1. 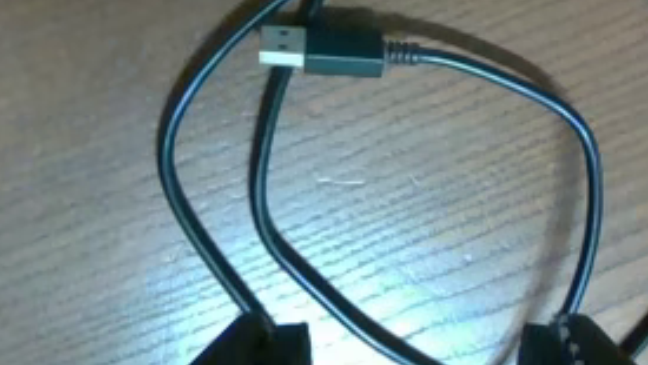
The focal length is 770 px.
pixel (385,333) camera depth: 9 in.
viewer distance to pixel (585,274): 9 in.
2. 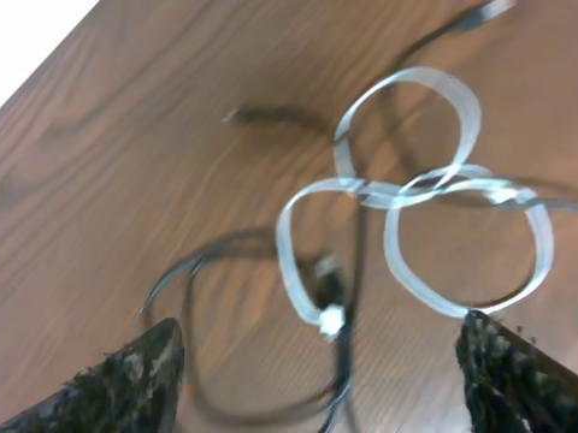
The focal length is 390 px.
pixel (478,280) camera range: 11 in.
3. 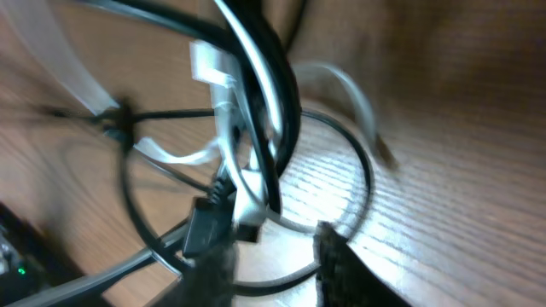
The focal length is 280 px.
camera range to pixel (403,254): 6 in.
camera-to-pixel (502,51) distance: 4 in.
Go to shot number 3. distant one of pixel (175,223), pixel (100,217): Pixel (100,217).
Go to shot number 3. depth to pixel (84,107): 11 in.
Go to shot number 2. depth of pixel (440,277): 12 in.
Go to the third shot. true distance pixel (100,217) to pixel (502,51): 14 in.
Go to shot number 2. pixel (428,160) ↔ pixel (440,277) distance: 4 in.
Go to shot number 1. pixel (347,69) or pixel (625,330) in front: Pixel (347,69).
